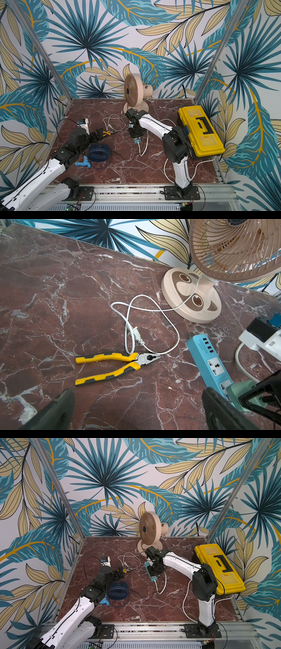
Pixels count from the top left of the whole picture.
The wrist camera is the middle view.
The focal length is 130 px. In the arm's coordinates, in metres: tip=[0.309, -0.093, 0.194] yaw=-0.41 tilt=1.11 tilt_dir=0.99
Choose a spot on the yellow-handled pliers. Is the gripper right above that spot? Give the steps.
Yellow-handled pliers: pixel (127, 370)
Where the gripper would land: (105, 408)
Gap right in the picture ≈ 0.032 m
Gap up in the picture ≈ 0.060 m
Picture right, in the arm's axes = (cos(yaw), sin(yaw)) = (cos(-0.41), sin(-0.41)) = (0.917, -0.399)
Picture up, in the arm's axes = (-sin(yaw), cos(yaw)) = (0.399, 0.917)
Move = gap right × picture right + gap up × picture up = 0.032 × (0.917, -0.399) + 0.060 × (0.399, 0.917) = (0.053, 0.042) m
Target = tip + move = (0.309, -0.093) + (0.053, 0.042) = (0.362, -0.051) m
Distance to move = √(0.053² + 0.042²) = 0.068 m
Lined up (within 0.02 m)? 0.068 ≥ 0.02, so no
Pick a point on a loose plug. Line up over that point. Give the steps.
Loose plug: pixel (138, 338)
Where the gripper would land: (105, 408)
Gap right in the picture ≈ 0.056 m
Gap up in the picture ≈ 0.129 m
Picture right, in the arm's axes = (cos(yaw), sin(yaw)) = (cos(-0.41), sin(-0.41)) = (0.917, -0.399)
Picture up, in the arm's axes = (-sin(yaw), cos(yaw)) = (0.399, 0.917)
Move = gap right × picture right + gap up × picture up = 0.056 × (0.917, -0.399) + 0.129 × (0.399, 0.917) = (0.103, 0.096) m
Target = tip + move = (0.309, -0.093) + (0.103, 0.096) = (0.412, 0.003) m
Distance to move = √(0.103² + 0.096²) = 0.141 m
Lined up before the move (within 0.02 m)? 0.141 ≥ 0.02, so no
